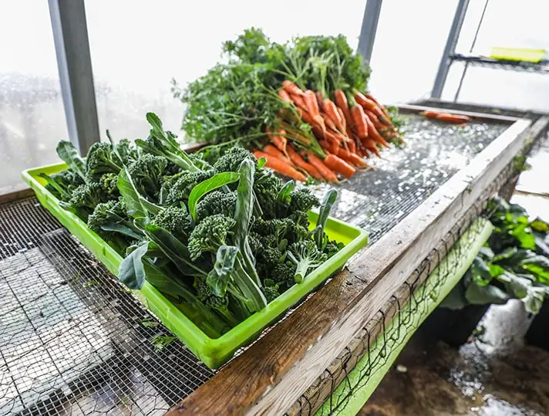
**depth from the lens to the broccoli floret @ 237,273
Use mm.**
~539 millimeters

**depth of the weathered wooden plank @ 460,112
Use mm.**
~1841 millimeters

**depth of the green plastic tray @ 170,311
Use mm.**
~564 millimeters

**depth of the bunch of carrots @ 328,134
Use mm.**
~1234 millimeters

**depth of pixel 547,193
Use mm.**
~2150 millimeters

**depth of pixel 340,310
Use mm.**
~634 millimeters

